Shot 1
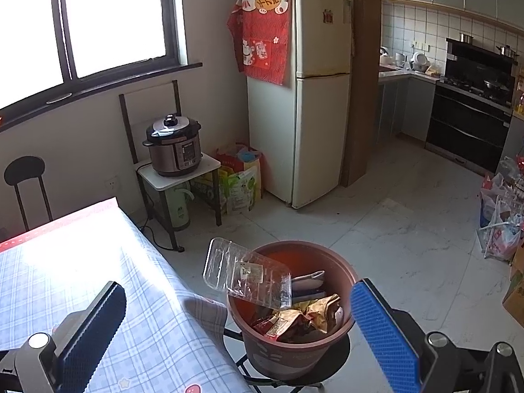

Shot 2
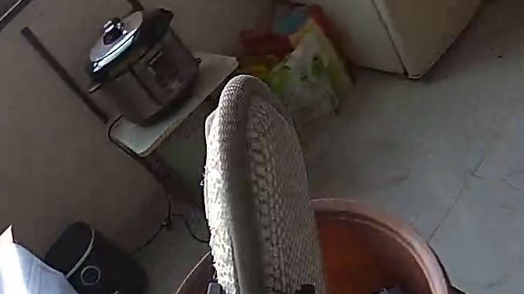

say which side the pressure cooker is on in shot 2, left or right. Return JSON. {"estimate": "left"}
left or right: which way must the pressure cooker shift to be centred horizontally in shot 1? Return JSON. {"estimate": "right"}
